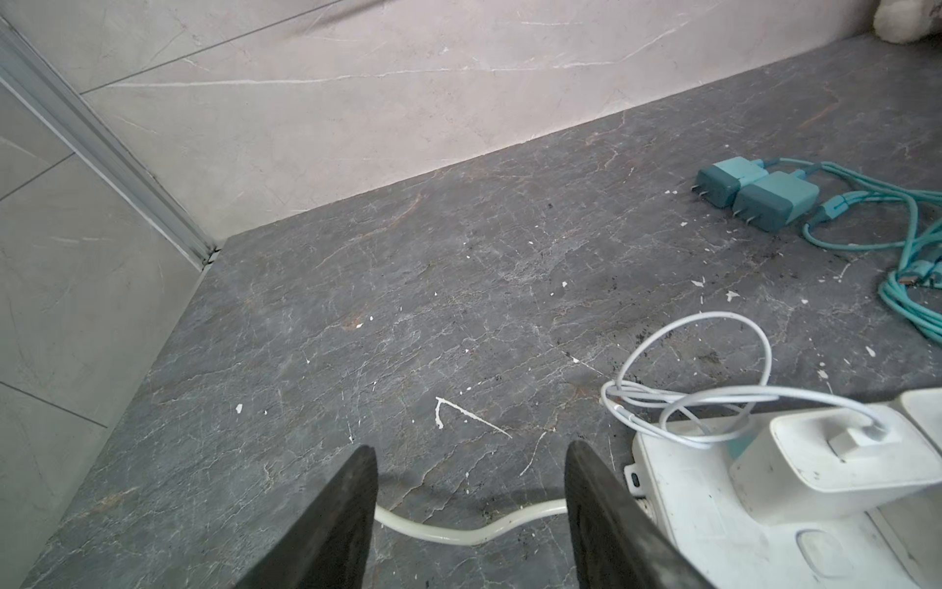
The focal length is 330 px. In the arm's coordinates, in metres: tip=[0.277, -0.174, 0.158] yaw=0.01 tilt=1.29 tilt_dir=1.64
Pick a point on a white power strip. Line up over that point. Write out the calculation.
White power strip: pixel (835, 553)
Where the gripper would land: (523, 564)
Offset right in the picture: about 0.141 m
Offset up in the picture: about -0.007 m (as if seen from straight overhead; perspective puts the point's pixel above the landing spot)
Picture right, in the arm's axes = (cos(yaw), sin(yaw)) = (cos(0.01), sin(0.01)) = (1.000, 0.010)
Picture up, in the arm's axes = (-sin(yaw), cos(yaw)) = (-0.010, 1.000)
Move = offset right * picture right + offset up * picture up = 0.141 * (1.000, 0.010) + (-0.007) * (-0.010, 1.000) = (0.141, -0.006) m
New position = tip + move = (0.277, -0.174) + (0.141, -0.006) = (0.418, -0.180) m
Length of the move = sqrt(0.141^2 + (-0.006)^2) = 0.141 m
Lined up before the move (within 0.02 m)? 0.141 >= 0.02, so no
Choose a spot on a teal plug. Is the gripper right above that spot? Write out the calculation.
Teal plug: pixel (721, 178)
Where the gripper would land: (523, 564)
Offset right in the picture: about 0.236 m
Offset up in the picture: about 0.263 m
Picture right, in the arm's axes = (cos(yaw), sin(yaw)) = (cos(0.01), sin(0.01)) = (1.000, 0.010)
Picture up, in the arm's axes = (-sin(yaw), cos(yaw)) = (-0.010, 1.000)
Move = offset right * picture right + offset up * picture up = 0.236 * (1.000, 0.010) + 0.263 * (-0.010, 1.000) = (0.233, 0.265) m
New position = tip + move = (0.277, -0.174) + (0.233, 0.265) = (0.510, 0.091) m
Length of the move = sqrt(0.233^2 + 0.265^2) = 0.353 m
Lined up (within 0.02 m)? 0.353 >= 0.02, so no
